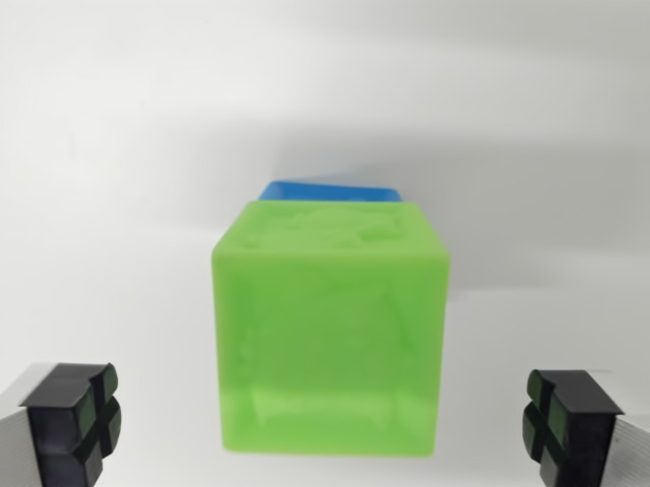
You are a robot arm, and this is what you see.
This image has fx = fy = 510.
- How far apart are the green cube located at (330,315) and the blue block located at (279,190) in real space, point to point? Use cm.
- about 9.2 cm
